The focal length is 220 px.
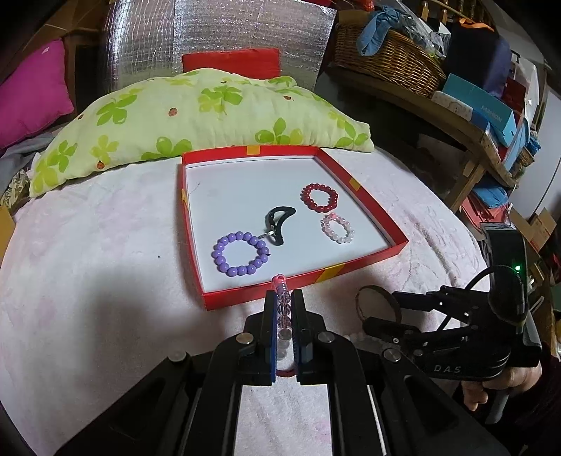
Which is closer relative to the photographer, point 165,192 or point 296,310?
point 296,310

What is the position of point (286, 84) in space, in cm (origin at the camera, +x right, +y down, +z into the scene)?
(2.0, -53.0, 58.9)

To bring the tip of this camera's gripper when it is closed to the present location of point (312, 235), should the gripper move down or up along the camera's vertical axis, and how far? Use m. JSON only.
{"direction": "up", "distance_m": 0.041}

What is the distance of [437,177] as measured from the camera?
707 mm

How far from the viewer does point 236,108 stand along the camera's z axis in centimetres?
37.2

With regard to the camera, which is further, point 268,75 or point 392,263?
point 268,75

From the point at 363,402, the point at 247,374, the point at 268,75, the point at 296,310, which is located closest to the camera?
the point at 363,402

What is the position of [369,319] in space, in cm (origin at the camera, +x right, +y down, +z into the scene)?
(8.2, 7.2, 17.8)

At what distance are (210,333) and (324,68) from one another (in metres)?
1.162

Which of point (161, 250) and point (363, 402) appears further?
point (161, 250)

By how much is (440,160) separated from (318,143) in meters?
0.629

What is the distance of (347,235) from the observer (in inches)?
10.70

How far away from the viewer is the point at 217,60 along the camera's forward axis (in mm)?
605

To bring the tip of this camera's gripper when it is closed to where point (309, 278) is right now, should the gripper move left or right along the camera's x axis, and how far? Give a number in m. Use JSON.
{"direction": "right", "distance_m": 0.028}

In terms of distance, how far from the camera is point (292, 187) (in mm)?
329

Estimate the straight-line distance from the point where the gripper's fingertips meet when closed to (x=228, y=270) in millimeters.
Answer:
90

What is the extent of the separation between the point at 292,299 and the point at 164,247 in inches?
6.93

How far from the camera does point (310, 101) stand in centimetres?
44.7

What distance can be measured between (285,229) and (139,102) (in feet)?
1.272

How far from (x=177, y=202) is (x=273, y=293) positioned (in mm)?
224

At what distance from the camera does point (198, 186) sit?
0.967 ft

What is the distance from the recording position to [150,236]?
22.5 centimetres

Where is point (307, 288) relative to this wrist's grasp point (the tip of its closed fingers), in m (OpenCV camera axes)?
(0.028, 0.014, 0.087)

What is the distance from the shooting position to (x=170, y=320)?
16.8 cm

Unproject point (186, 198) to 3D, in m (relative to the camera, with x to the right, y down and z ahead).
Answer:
(-0.119, -0.054, 0.251)

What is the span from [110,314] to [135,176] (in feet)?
0.831

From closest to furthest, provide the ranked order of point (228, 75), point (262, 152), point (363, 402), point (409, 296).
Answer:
point (363, 402)
point (409, 296)
point (262, 152)
point (228, 75)
